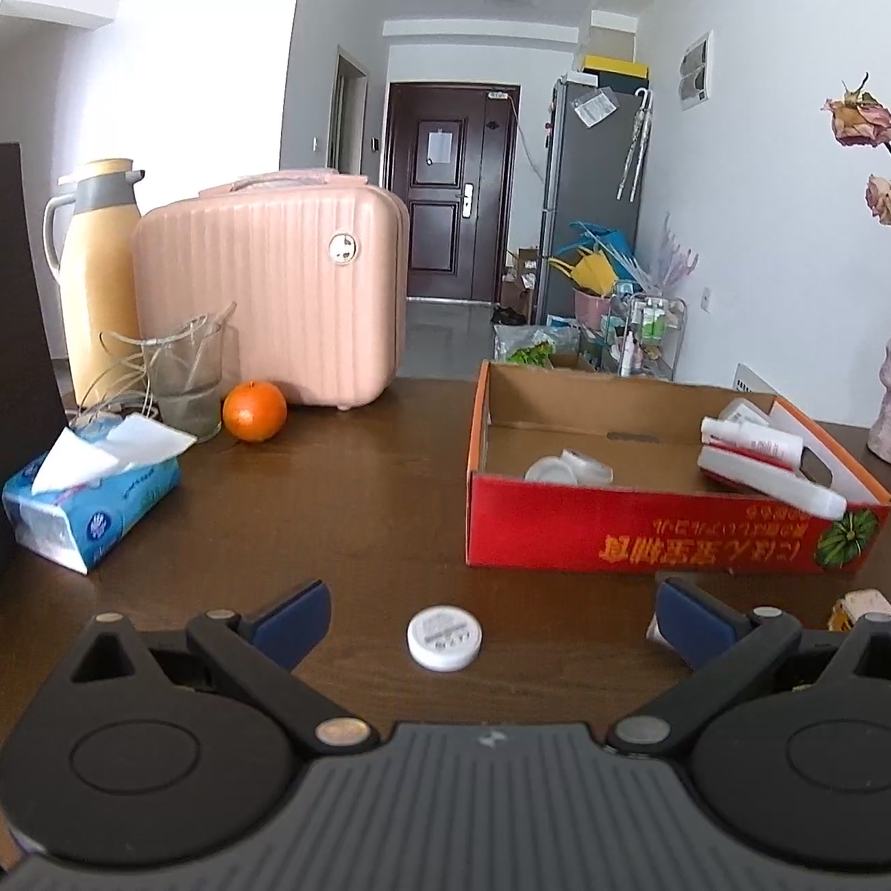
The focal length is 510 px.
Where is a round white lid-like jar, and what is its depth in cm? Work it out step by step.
Position in the image: (445, 636)
Edge pixels: (406, 639), (482, 639)
Apparent span = 482 - 406 = 76 px
Actual span ≈ 4.1 cm
Distance = focal length * actual span / apparent span = 510 * 4.1 / 76 = 27.5 cm
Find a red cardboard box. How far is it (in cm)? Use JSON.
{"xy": [635, 532], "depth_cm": 31.7}
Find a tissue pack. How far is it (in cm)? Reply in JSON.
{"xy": [90, 491], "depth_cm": 27.8}
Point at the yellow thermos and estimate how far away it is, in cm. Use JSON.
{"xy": [97, 275], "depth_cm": 43.6}
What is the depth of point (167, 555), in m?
0.307
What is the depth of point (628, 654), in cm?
27.6
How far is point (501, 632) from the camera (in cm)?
28.7
